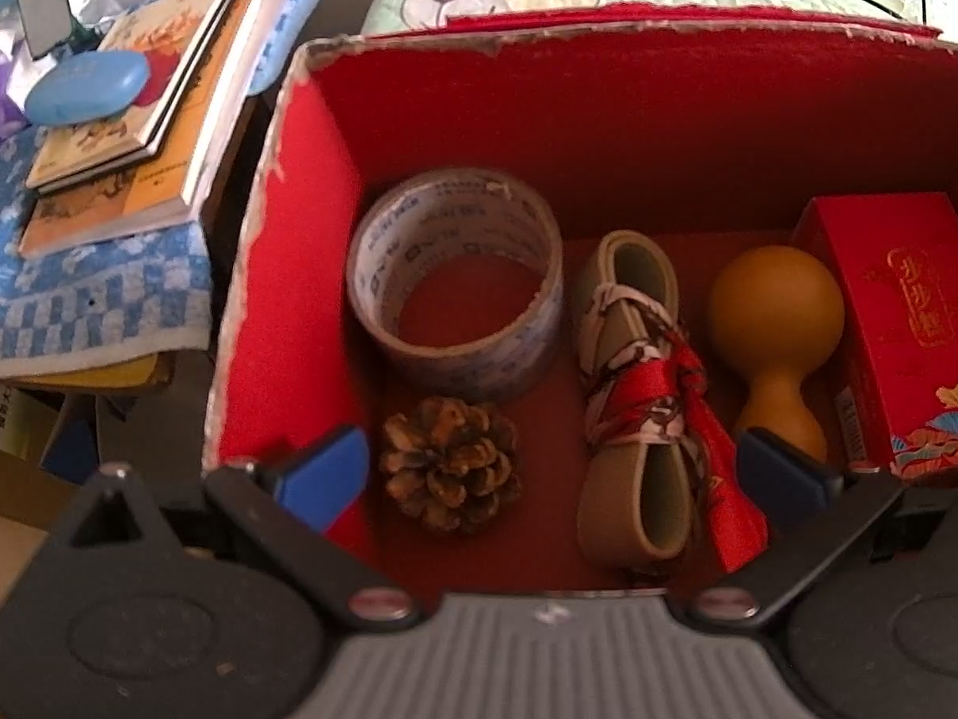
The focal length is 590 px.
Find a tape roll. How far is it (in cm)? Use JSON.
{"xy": [444, 214], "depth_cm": 25.4}
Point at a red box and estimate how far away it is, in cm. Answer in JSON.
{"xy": [902, 260], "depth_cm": 23.1}
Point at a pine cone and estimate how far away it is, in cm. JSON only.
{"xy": [448, 460], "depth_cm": 19.5}
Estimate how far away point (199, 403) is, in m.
0.735
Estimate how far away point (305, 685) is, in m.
0.043
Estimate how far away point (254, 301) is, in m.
0.138
